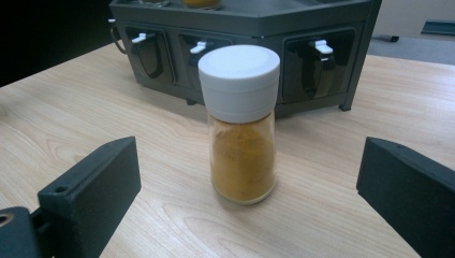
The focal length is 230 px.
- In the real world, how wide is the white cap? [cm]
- 5.5 cm
